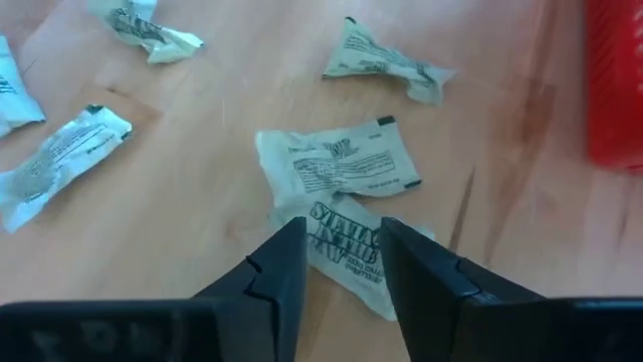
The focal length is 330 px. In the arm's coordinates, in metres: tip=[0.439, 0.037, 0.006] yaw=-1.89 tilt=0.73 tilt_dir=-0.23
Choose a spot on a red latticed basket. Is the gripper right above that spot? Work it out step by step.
Red latticed basket: at (604, 28)
Where the gripper would land: (350, 240)
Offset right in the image ≈ 0.104 m
Offset up in the image ≈ 0.081 m
Image right, in the arm's axes = (cos(yaw), sin(yaw)) = (cos(-1.89), sin(-1.89)) = (-0.314, -0.949)
Image up, in the arm's axes = (-sin(yaw), cos(yaw)) = (0.949, -0.314)
Move = offset right * image right + offset up * image up = 0.104 * (-0.314, -0.949) + 0.081 * (0.949, -0.314) = (0.044, -0.124) m
Goal = tip + move = (0.439, 0.037) + (0.044, -0.124) = (0.483, -0.087) m
Length of the move = sqrt(0.044^2 + (-0.124)^2) = 0.132 m
Lined up (within 0.02 m)? 0.132 >= 0.02, so no
